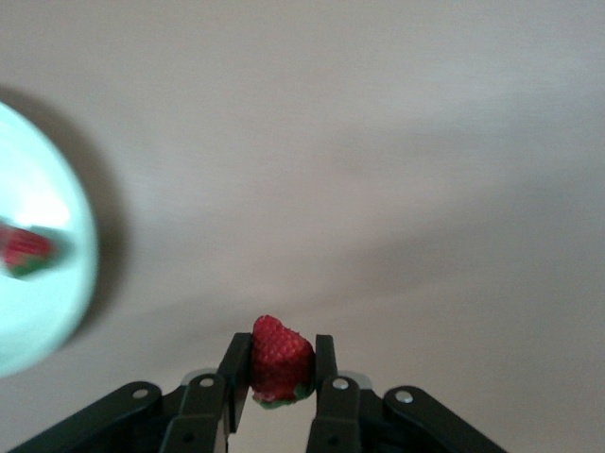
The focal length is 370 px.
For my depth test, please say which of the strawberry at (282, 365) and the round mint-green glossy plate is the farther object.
round mint-green glossy plate
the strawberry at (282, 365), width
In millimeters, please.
24
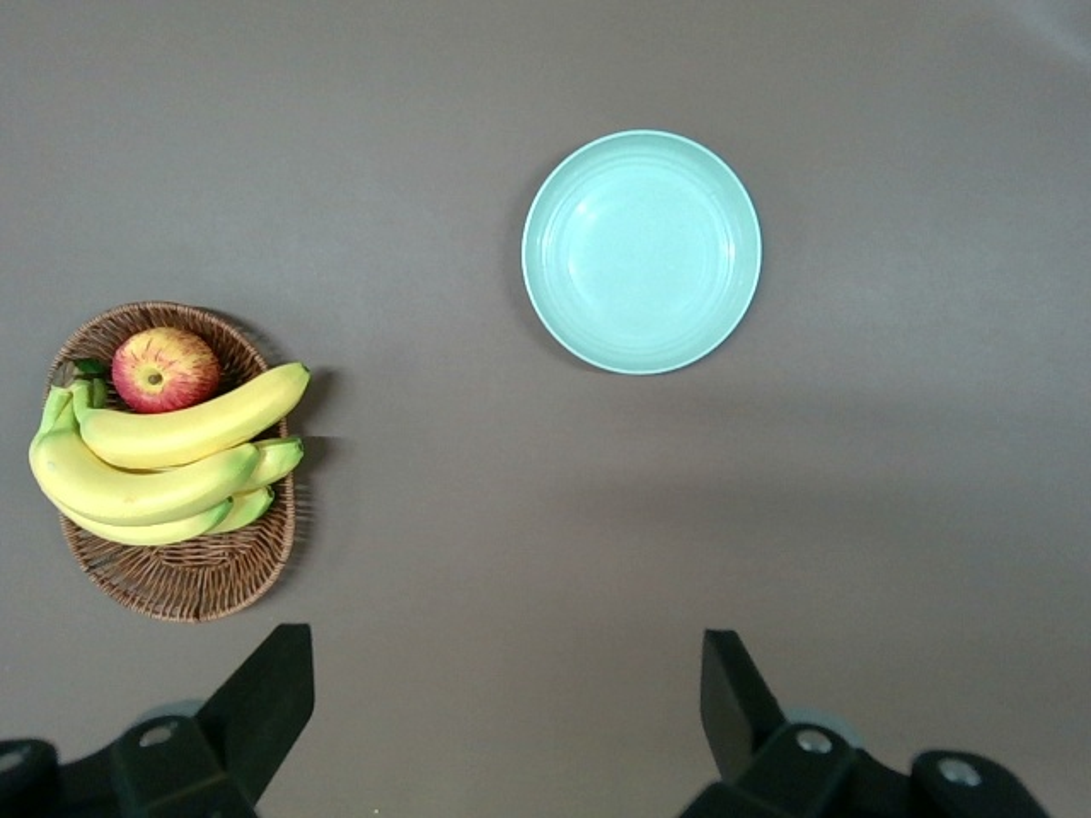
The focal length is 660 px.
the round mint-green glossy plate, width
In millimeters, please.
198
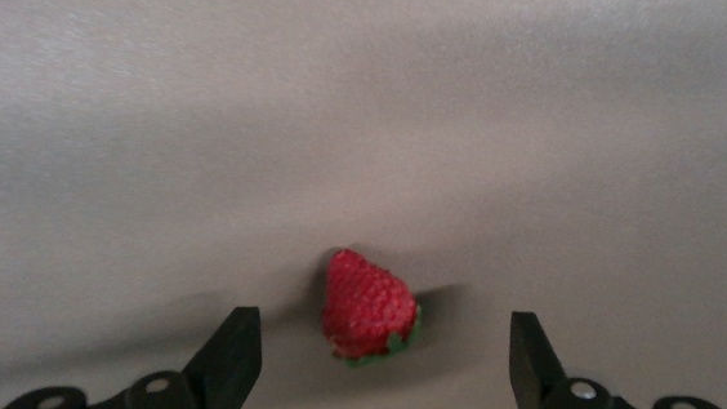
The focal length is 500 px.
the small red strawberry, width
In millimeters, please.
29
